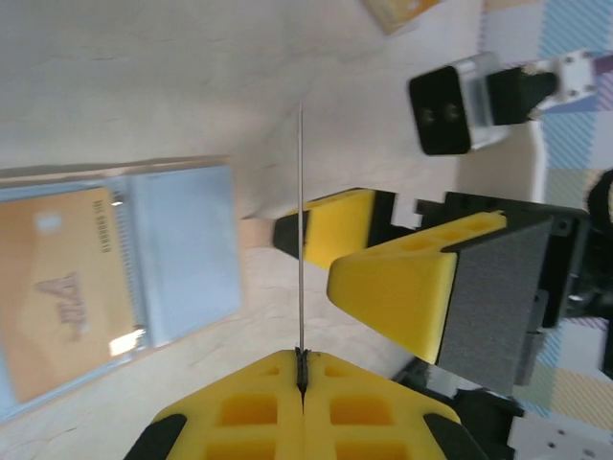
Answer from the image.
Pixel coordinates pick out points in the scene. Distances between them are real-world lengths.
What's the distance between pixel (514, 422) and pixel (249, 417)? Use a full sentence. The estimated distance from pixel (249, 417) to pixel (514, 422) is 0.456 metres.
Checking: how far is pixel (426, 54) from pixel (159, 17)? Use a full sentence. Taking depth into account, pixel (426, 54) and pixel (159, 17) are 0.356 metres apart.
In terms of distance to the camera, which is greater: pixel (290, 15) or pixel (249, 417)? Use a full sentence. In terms of distance to the camera, between pixel (290, 15) and pixel (249, 417) the larger belongs to pixel (290, 15).
